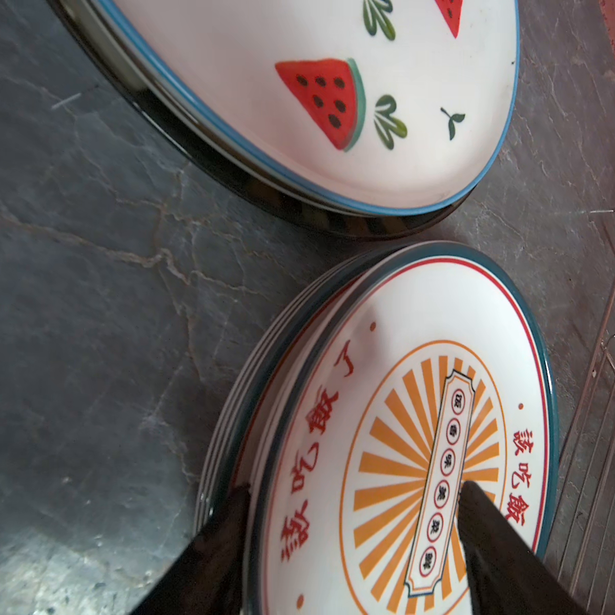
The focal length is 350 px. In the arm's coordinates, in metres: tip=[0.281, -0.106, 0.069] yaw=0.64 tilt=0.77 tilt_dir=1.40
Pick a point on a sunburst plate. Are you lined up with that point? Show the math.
Sunburst plate: at (427, 426)
Spot straight below the gripper: (310, 472)
Gap right in the picture ≈ 0.063 m
Gap up in the picture ≈ 0.002 m
Picture right, in the arm's axes = (cos(yaw), sin(yaw)) = (cos(0.64), sin(0.64)) = (0.802, 0.597)
Picture up, in the arm's axes = (-sin(yaw), cos(yaw)) = (-0.597, 0.802)
Move = gap right * picture right + gap up * picture up = 0.063 * (0.802, 0.597) + 0.002 * (-0.597, 0.802) = (0.049, 0.039) m
New position = tip + move = (0.281, -0.106) + (0.049, 0.039) = (0.330, -0.067) m
Distance to move = sqrt(0.049^2 + 0.039^2) = 0.063 m
Lined up (within 0.02 m)? 0.063 >= 0.02, so no
